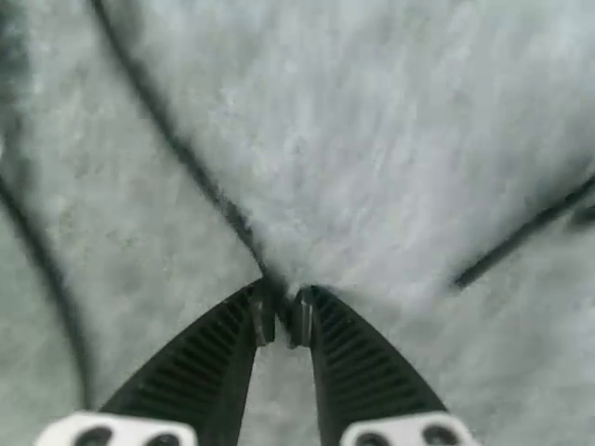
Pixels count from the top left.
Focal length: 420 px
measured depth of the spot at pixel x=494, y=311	12.6 cm.
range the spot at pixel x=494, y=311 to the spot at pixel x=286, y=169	7.6 cm.
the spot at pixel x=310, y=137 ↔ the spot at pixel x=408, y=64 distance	2.8 cm.
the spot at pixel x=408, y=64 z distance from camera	9.6 cm.
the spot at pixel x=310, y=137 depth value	10.3 cm.
